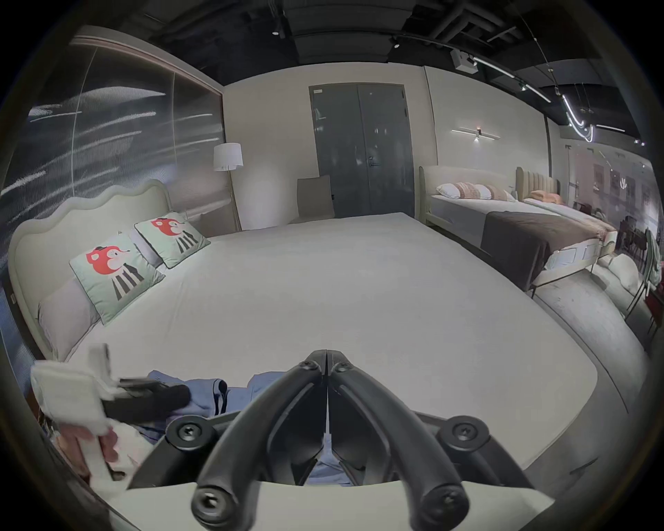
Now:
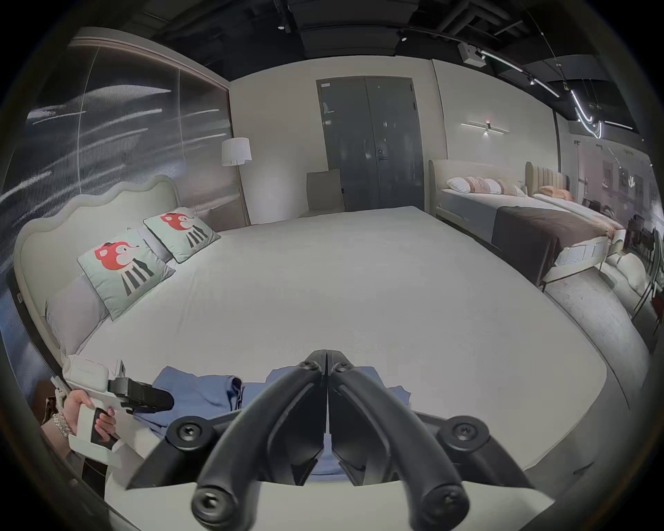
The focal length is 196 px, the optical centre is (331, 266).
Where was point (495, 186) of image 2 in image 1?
[485, 191]
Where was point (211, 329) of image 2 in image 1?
[198, 335]
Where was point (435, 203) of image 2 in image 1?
[425, 209]
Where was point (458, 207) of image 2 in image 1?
[448, 212]
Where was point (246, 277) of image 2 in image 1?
[233, 283]
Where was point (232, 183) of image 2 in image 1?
[224, 188]
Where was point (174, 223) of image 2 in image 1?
[165, 228]
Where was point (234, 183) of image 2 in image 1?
[226, 189]
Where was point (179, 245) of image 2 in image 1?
[169, 250]
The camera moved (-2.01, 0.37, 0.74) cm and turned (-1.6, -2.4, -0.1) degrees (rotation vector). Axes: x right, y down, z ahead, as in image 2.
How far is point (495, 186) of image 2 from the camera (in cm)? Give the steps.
In image 1: (485, 191)
Lens distortion: too large to triangulate
Depth ~ 205.3 cm
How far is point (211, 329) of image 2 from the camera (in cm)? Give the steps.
In image 1: (198, 335)
Lens distortion: too large to triangulate
Depth ~ 41.3 cm
